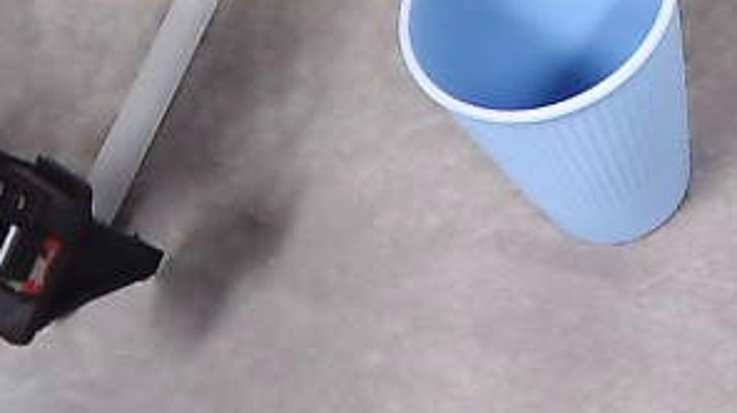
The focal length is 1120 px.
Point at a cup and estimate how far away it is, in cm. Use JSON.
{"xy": [539, 16], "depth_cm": 38.1}
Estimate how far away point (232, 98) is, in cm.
48.1
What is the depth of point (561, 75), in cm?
40.9
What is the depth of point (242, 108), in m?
0.477
